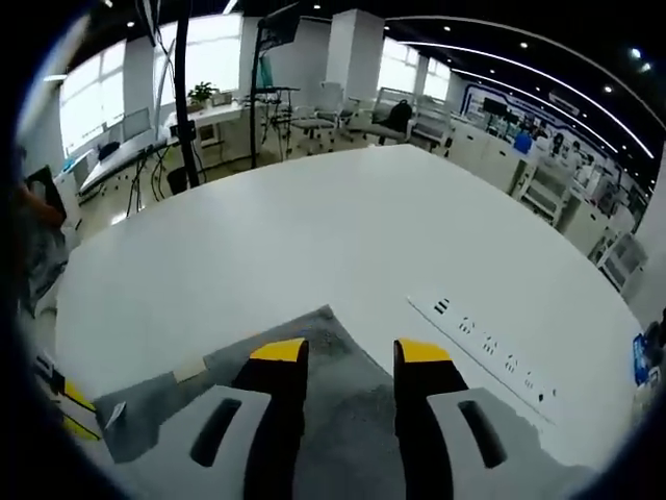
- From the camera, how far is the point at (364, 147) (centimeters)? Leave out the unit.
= 302.4
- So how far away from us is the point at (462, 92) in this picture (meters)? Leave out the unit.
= 4.788
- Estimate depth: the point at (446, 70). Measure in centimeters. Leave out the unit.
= 436.9
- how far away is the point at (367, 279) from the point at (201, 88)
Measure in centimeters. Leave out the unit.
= 303.7
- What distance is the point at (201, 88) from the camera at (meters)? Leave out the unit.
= 1.760
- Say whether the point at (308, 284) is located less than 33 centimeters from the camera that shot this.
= Yep.
